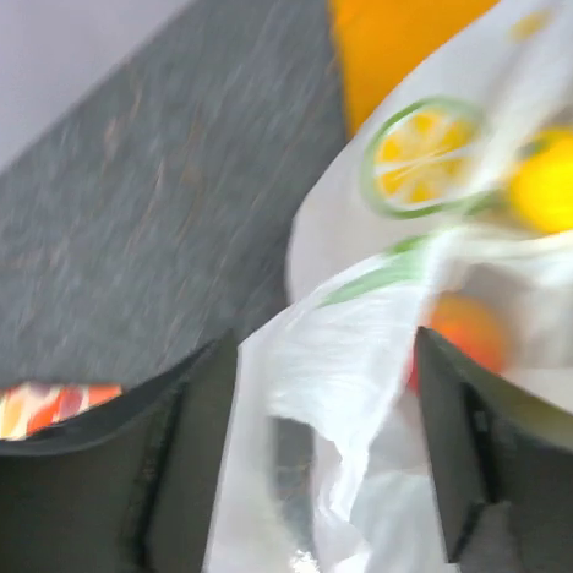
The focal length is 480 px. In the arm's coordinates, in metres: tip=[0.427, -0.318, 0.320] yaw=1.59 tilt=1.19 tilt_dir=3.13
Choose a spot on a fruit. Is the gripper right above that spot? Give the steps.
Fruit: pixel (571, 181)
Where the gripper would land: (312, 403)
Error right in the picture ≈ 0.116 m
Error up in the picture ≈ 0.083 m
Picture right, in the arm's axes = (cos(yaw), sin(yaw)) = (cos(1.59), sin(1.59)) = (-0.019, 1.000)
Picture up, in the arm's axes = (-sin(yaw), cos(yaw)) = (-1.000, -0.019)
Move = error right · picture right + error up · picture up = 0.116 · (-0.019, 1.000) + 0.083 · (-1.000, -0.019) = (-0.085, 0.114) m
New position = tip + move = (0.427, -0.318) + (-0.085, 0.114) = (0.342, -0.204) m
Distance to move = √((-0.085)² + 0.114²) = 0.142 m
Lined up (within 0.02 m)? 0.142 ≥ 0.02, so no
